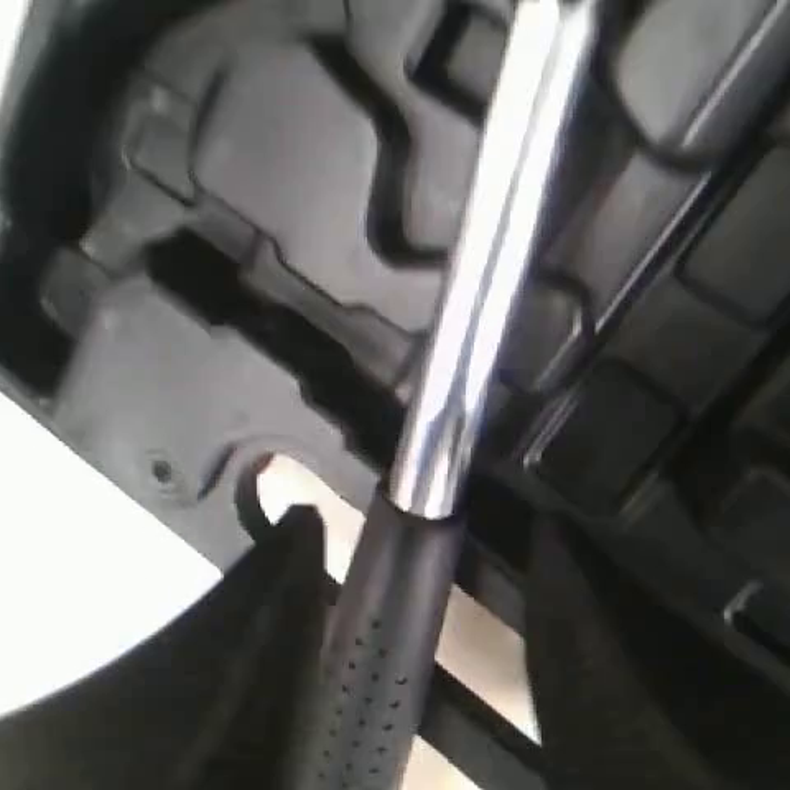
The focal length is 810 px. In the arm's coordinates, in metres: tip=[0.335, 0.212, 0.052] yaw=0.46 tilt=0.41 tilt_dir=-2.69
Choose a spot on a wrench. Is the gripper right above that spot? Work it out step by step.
Wrench: at (377, 662)
Where the gripper would land: (442, 553)
Error right in the image: about -0.007 m
Error up in the image: about -0.016 m
Image right, in the arm's axes = (cos(yaw), sin(yaw)) = (cos(0.46), sin(0.46)) = (0.896, 0.444)
Image up, in the arm's axes = (-sin(yaw), cos(yaw)) = (-0.444, 0.896)
Move = error right * image right + error up * image up = -0.007 * (0.896, 0.444) + (-0.016) * (-0.444, 0.896) = (0.001, -0.017) m
Goal = tip + move = (0.335, 0.212) + (0.001, -0.017) = (0.336, 0.195) m
Distance to move = sqrt(0.001^2 + (-0.017)^2) = 0.017 m
Lined up (within 0.02 m)? 0.017 < 0.02, so yes
